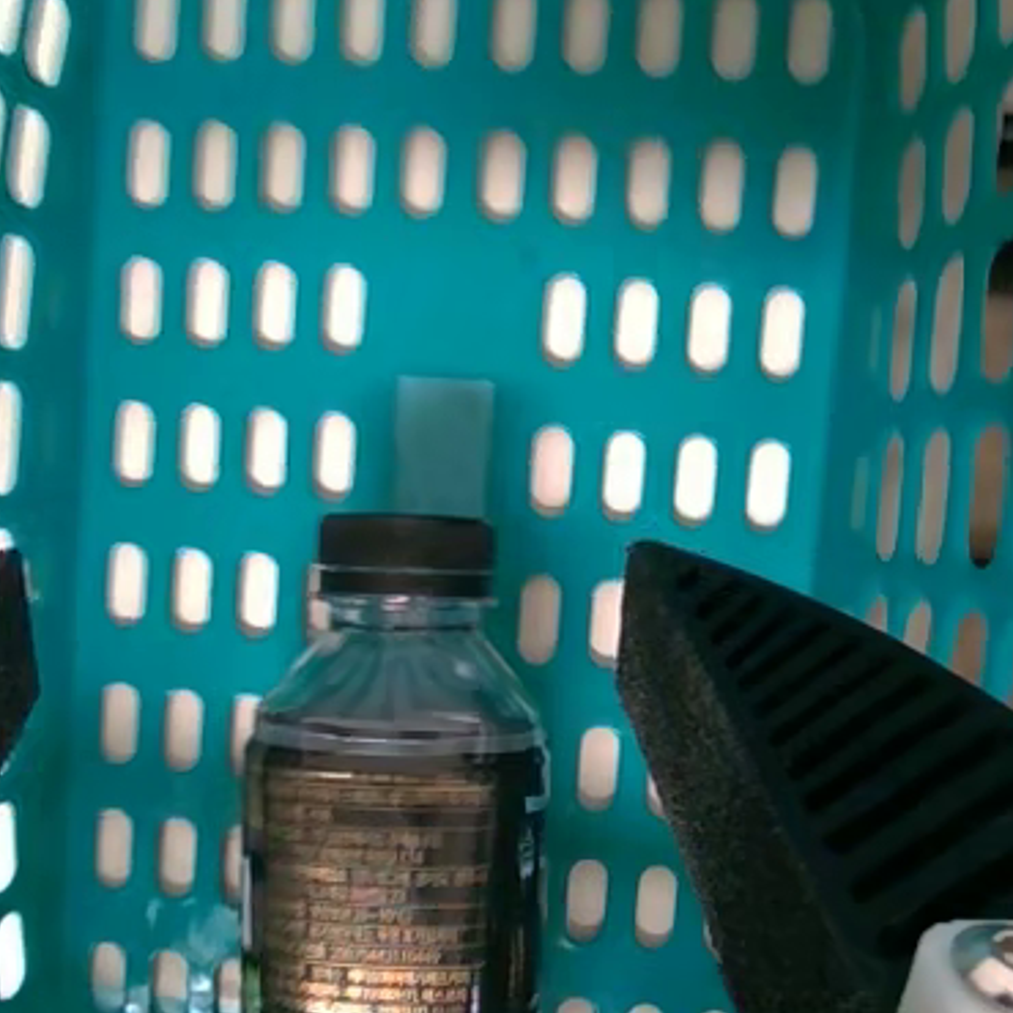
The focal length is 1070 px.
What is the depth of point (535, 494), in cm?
27.8
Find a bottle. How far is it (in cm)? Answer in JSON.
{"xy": [398, 748], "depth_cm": 22.1}
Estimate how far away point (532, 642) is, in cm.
28.2
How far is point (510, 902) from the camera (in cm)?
22.5
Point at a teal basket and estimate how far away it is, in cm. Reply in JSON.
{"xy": [61, 253], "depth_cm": 27.8}
